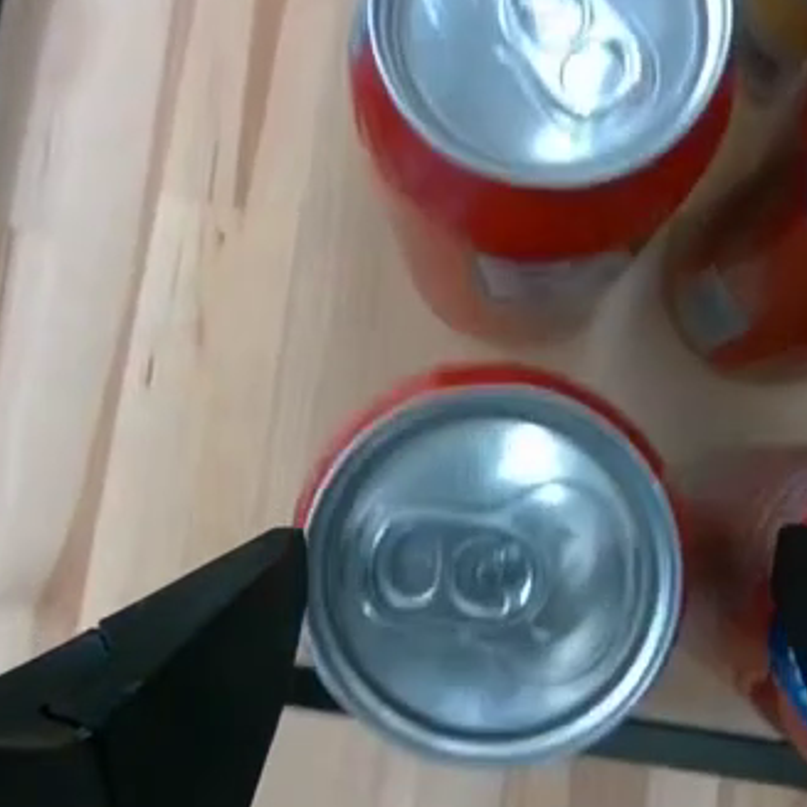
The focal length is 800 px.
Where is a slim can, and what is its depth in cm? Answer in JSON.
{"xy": [539, 82], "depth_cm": 11.6}
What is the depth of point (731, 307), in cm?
20.1
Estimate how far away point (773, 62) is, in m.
0.219
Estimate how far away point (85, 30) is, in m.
0.393
